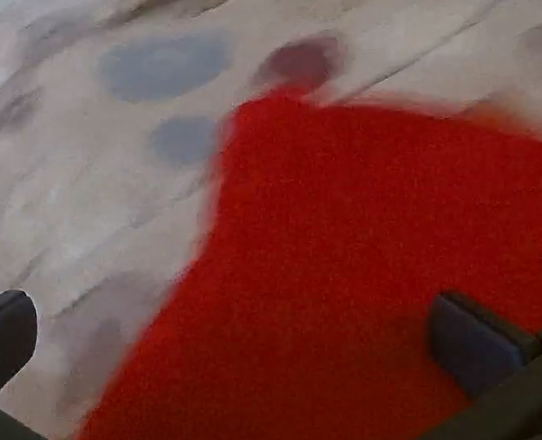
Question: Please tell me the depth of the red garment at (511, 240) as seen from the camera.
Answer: 18.2 cm.

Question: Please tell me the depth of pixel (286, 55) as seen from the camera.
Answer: 28.9 cm.

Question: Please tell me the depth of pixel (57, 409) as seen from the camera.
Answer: 17.6 cm.

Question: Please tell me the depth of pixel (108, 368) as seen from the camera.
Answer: 18.8 cm.

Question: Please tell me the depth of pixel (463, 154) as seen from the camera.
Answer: 20.8 cm.

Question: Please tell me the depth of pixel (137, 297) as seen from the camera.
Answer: 21.0 cm.

